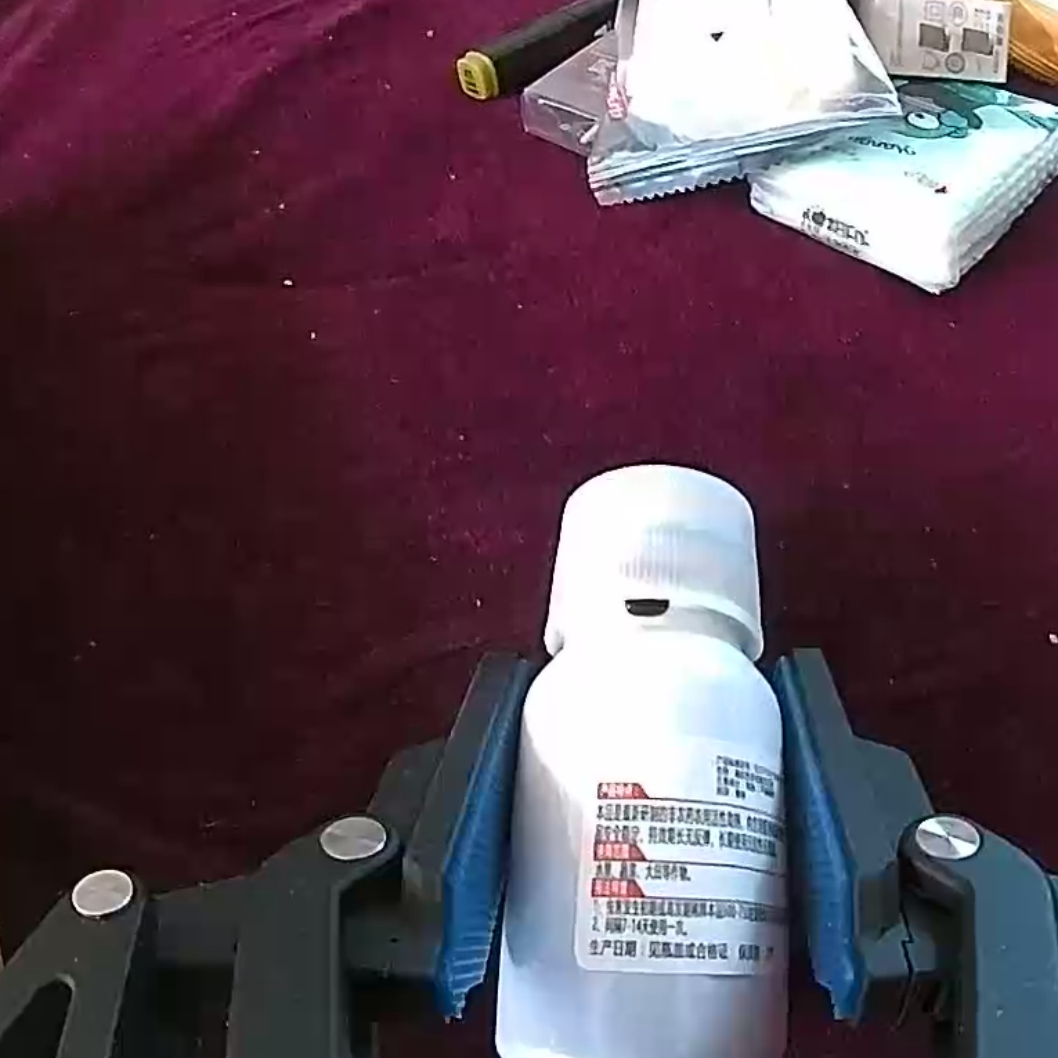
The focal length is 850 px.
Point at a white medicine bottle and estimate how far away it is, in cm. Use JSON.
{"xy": [646, 887], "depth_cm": 8.1}
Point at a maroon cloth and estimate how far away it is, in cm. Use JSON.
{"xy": [309, 338], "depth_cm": 16.6}
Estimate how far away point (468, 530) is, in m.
0.140
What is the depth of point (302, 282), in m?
0.176
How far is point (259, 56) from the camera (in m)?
0.239
